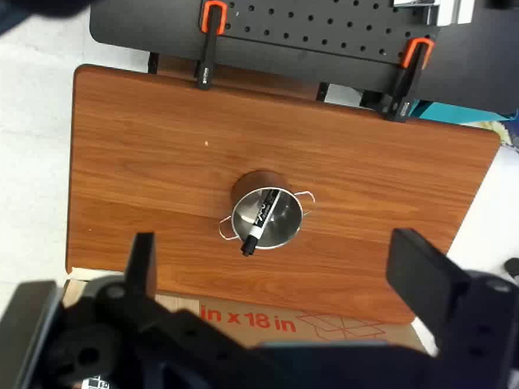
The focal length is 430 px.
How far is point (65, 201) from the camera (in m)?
1.469
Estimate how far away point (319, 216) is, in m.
0.658
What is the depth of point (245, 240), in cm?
62.8
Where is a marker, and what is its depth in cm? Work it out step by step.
Pixel: (273, 195)
Opposite edges: (245, 256), (275, 189)
Size in pixels = sqrt((275 - 245)^2 + (256 - 189)^2) = 73 px
Physical size: about 10.6 cm
Distance = focal length * physical size / size in pixels = 430 * 10.6 / 73 = 62.4 cm
